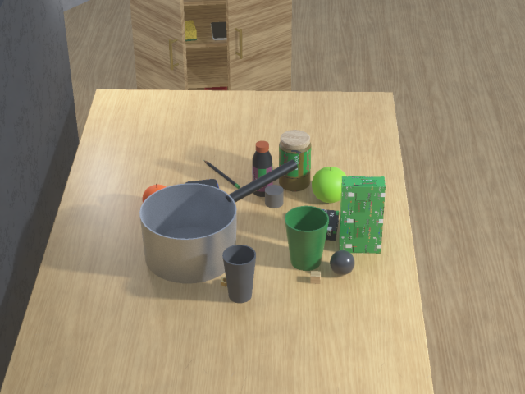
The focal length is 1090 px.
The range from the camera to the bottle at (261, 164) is 2.44 meters.
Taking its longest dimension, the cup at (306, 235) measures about 0.13 meters.
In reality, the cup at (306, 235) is 0.08 meters wide.
